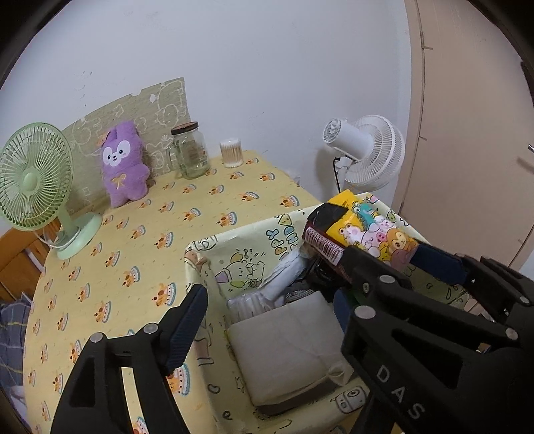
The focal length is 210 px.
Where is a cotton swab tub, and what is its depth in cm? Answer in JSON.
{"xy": [231, 154], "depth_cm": 50.3}
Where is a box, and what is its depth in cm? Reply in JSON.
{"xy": [234, 234], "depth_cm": 16.9}
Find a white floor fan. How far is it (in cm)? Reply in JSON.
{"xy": [367, 154], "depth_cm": 58.4}
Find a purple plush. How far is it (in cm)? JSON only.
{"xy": [123, 164], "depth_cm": 39.8}
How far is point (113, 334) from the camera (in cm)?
19.0
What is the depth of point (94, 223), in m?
0.378
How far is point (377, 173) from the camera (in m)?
0.554
